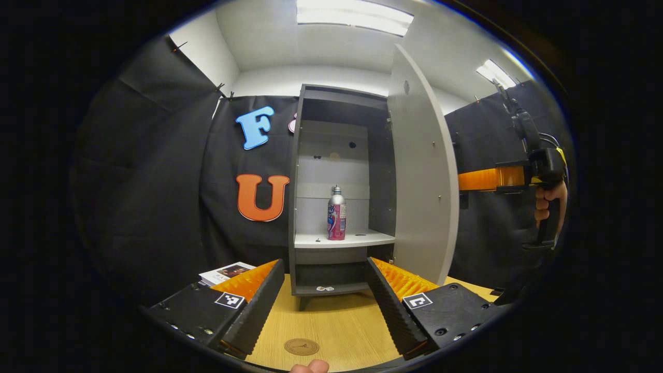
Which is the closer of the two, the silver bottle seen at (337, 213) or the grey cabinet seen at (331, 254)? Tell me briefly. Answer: The silver bottle is in front.
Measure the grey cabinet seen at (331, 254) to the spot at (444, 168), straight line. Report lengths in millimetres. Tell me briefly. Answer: Straight line: 607 mm.
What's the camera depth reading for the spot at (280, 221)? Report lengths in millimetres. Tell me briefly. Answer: Roughly 825 mm.
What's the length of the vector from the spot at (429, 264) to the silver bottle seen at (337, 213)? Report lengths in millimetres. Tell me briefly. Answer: Looks like 319 mm.
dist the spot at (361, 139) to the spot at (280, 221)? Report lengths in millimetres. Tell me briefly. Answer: About 632 mm, straight-line.
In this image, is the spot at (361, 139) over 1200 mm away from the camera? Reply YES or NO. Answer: NO.
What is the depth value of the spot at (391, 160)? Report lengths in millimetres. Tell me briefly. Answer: I'd estimate 566 mm.
